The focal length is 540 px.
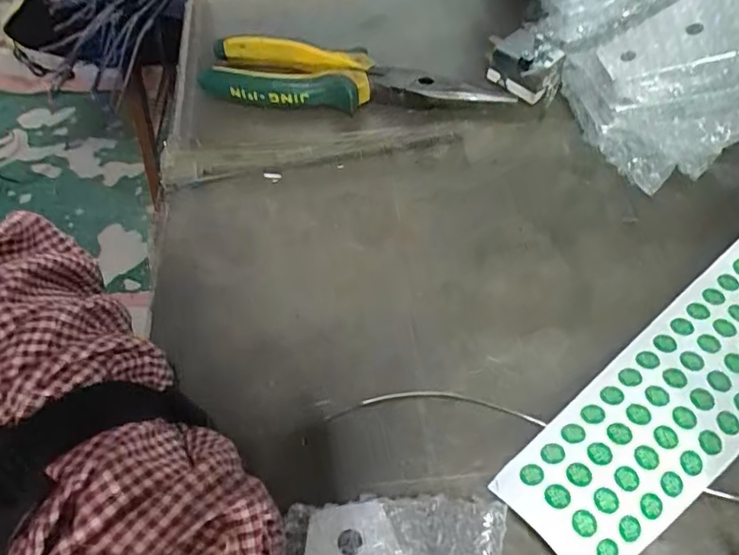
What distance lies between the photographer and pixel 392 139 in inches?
13.14

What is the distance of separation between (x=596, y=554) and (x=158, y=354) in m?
0.192

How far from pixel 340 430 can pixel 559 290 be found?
0.131 meters

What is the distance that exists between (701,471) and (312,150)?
25.3cm

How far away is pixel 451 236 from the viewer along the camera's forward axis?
0.304 metres

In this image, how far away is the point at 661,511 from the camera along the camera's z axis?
21.5 cm

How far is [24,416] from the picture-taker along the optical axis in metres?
0.193

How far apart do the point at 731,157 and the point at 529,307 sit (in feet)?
0.535

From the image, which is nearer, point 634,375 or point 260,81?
point 634,375

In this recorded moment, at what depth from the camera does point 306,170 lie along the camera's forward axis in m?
0.321

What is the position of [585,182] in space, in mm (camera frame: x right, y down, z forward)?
(125, -55, 315)

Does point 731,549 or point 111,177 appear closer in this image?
point 731,549

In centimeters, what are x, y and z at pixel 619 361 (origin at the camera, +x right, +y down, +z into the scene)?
(11.6, 3.9, 25.2)

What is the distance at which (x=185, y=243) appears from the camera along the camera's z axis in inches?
12.07

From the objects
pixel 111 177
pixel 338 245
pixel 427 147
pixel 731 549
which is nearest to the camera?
pixel 731 549

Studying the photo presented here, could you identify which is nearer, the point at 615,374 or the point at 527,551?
the point at 527,551

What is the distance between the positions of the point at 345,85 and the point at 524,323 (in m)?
0.180

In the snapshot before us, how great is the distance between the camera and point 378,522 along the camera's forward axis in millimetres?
212

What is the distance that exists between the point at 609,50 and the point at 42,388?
32.5cm

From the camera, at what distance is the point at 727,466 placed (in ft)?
0.737

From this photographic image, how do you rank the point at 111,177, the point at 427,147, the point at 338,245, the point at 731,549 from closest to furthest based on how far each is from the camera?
the point at 731,549
the point at 338,245
the point at 427,147
the point at 111,177

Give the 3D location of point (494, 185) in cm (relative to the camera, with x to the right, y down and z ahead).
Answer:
(7.3, -5.4, 32.0)

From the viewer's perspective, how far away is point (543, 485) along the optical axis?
0.723 feet
